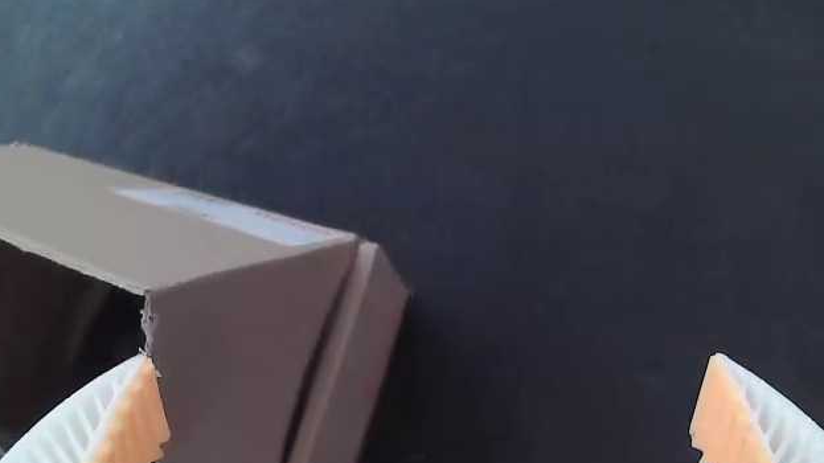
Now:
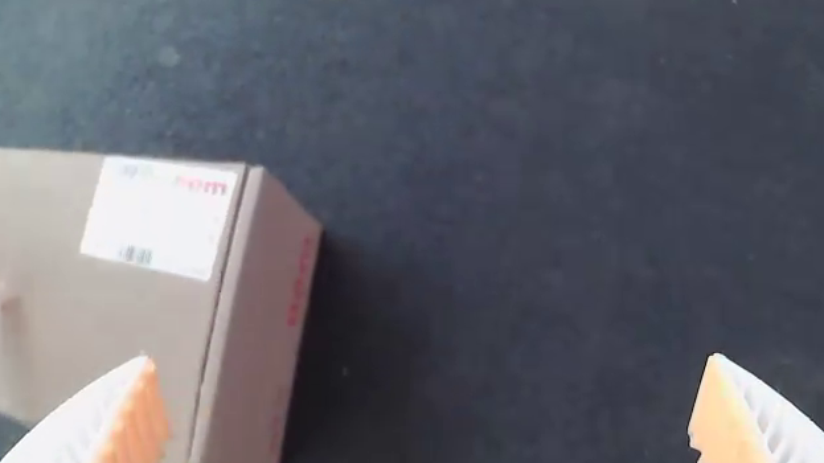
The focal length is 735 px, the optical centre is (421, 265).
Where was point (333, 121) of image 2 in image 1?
[437, 170]
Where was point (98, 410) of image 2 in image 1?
on the gripper
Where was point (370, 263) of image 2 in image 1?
[461, 343]
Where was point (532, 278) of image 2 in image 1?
[630, 385]
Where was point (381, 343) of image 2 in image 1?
[460, 432]
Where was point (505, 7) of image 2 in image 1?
[639, 74]
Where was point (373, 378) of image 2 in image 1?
out of view
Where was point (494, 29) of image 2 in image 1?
[624, 98]
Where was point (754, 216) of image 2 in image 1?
out of view
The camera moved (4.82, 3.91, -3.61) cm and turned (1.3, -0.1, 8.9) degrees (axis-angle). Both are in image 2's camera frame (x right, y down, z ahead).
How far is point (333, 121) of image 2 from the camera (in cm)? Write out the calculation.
Same point in image 1: (437, 170)
Lens distortion: small
Without the rotation = (437, 170) rotated by (-1.3, 0.1, -8.9) degrees = (425, 185)
Parallax in x = 425 − 333 = 92 px
Pixels from centre = 425 − 421 = 4 px
Depth = (focal length × move right − pixels from centre × move ahead) / parallax = (735 × 4.82 − 4 × (-3.61)) / 92 = (3542.7 − (-14.44)) / 92 = 3557.14 / 92 = 38.7 cm
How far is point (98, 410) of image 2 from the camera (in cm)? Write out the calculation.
Same point in image 1: it moves with the camera, so can't triangulate
Depth by eye ≈ 11.5 cm
